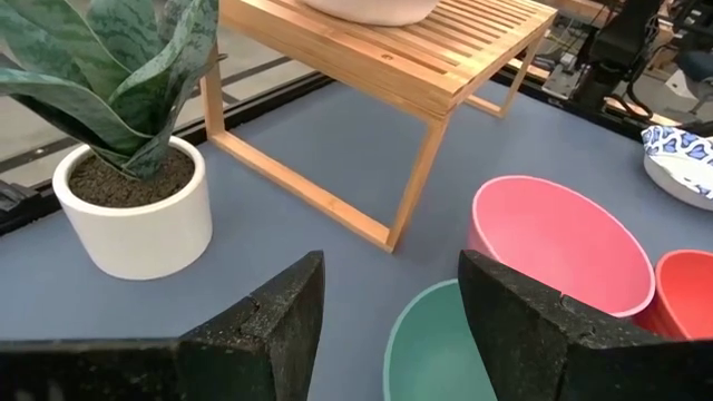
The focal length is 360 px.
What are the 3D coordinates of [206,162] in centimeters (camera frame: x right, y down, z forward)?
(-16.4, -4.5, 38.6)

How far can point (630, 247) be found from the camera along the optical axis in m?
0.307

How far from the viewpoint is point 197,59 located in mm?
231

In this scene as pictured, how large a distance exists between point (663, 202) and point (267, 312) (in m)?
0.620

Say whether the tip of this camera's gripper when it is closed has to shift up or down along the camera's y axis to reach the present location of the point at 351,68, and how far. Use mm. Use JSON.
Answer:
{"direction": "up", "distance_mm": 117}

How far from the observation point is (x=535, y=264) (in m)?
0.352

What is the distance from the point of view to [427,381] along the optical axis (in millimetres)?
255

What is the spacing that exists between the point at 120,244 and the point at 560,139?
0.611 metres

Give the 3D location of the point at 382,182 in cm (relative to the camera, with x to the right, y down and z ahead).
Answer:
(2.6, -2.5, 41.5)

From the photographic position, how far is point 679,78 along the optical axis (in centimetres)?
281.3

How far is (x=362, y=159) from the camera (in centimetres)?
44.0

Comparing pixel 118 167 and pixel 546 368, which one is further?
pixel 118 167

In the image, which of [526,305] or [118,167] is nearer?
[526,305]

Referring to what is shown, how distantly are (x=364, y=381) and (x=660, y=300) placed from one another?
9.15 inches

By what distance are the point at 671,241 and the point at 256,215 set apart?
19.35 inches

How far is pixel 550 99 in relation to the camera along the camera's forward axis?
2.194ft

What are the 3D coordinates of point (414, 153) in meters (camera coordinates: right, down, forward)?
(0.072, -0.066, 0.471)

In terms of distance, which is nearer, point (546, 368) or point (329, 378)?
point (546, 368)

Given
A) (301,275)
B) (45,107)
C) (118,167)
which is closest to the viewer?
(301,275)

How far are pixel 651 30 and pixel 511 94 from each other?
231 mm

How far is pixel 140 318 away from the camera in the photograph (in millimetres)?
256

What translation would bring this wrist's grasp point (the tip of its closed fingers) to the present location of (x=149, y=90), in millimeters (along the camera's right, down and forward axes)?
(-132, -85, 98)

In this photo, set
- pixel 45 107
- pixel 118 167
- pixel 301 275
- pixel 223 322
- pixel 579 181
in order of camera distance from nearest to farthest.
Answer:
pixel 223 322, pixel 301 275, pixel 45 107, pixel 118 167, pixel 579 181

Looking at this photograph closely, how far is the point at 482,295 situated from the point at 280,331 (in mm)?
51

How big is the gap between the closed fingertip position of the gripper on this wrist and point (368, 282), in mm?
211

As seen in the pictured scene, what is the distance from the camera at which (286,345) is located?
67mm

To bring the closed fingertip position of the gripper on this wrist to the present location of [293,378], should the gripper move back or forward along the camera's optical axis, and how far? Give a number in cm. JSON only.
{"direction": "back", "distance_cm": 3.8}
